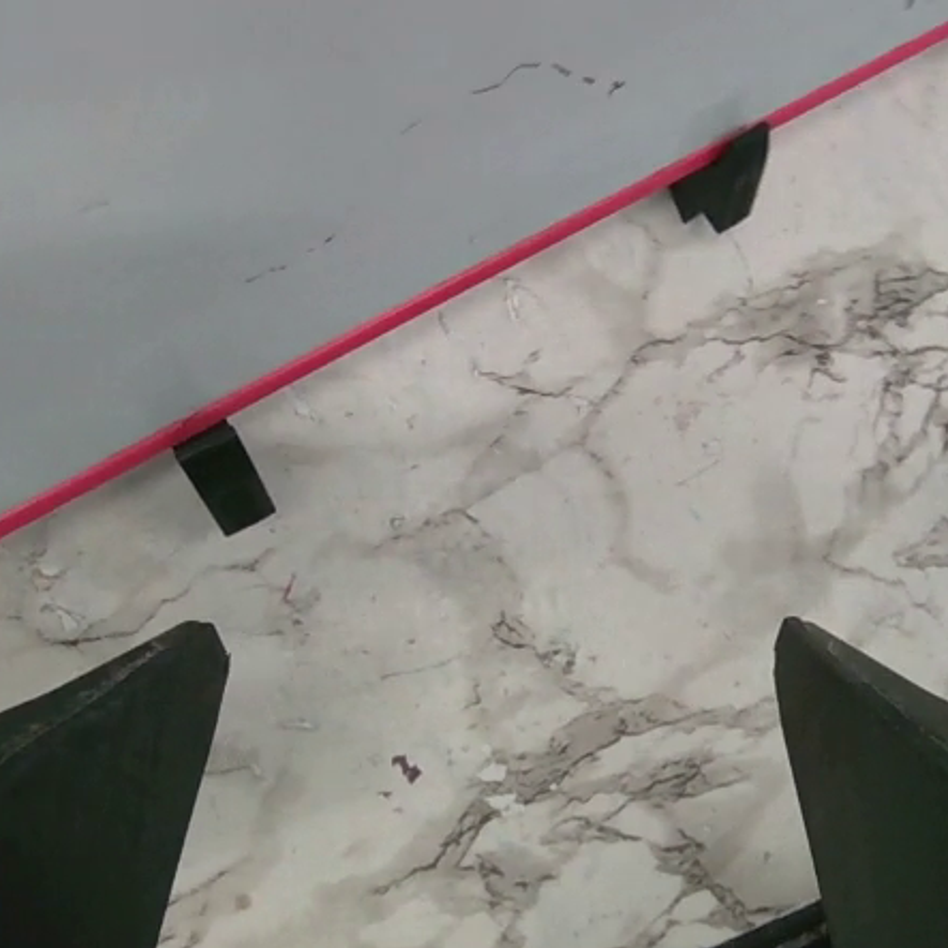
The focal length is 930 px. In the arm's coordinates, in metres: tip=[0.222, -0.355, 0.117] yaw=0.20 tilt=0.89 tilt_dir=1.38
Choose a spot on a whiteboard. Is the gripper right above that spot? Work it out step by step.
Whiteboard: pixel (13, 215)
Where the gripper would land: (338, 572)
Error right in the picture ~ -0.067 m
Error up in the picture ~ 0.065 m
Picture right, in the arm's axes = (cos(yaw), sin(yaw)) = (cos(0.20), sin(0.20)) = (0.980, 0.199)
Picture up, in the arm's axes = (-sin(yaw), cos(yaw)) = (-0.199, 0.980)
Move = error right * picture right + error up * picture up = -0.067 * (0.980, 0.199) + 0.065 * (-0.199, 0.980) = (-0.079, 0.050) m
Goal = tip + move = (0.222, -0.355) + (-0.079, 0.050) = (0.143, -0.305) m
Length of the move = sqrt((-0.079)**2 + 0.050**2) = 0.093 m
Lined up (within 0.02 m)? 0.093 >= 0.02, so no
